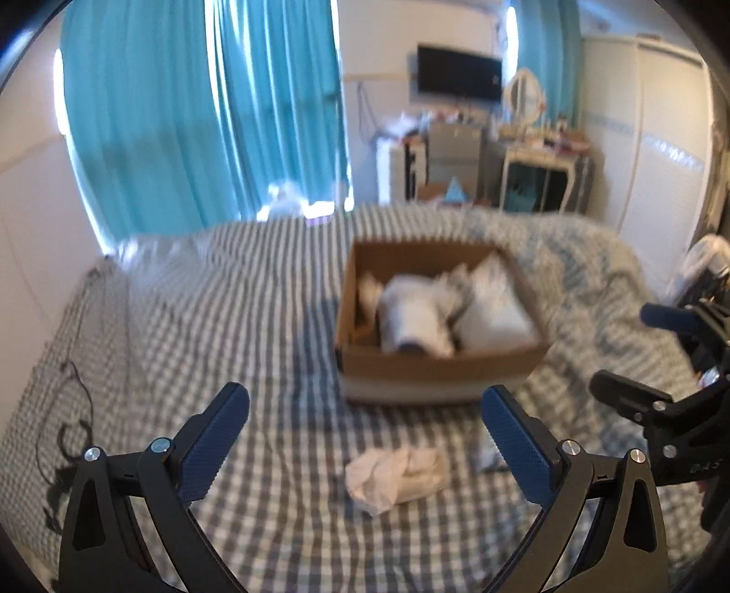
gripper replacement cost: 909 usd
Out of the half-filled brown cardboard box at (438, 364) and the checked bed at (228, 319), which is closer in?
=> The half-filled brown cardboard box
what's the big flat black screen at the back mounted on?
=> the wall
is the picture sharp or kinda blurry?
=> it's fairly blurry, especially the bed and the room behind it.
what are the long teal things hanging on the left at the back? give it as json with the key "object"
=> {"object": "curtains"}
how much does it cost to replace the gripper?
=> replacing the gripper costs 909 usd.
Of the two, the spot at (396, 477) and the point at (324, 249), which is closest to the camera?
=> The spot at (396, 477)
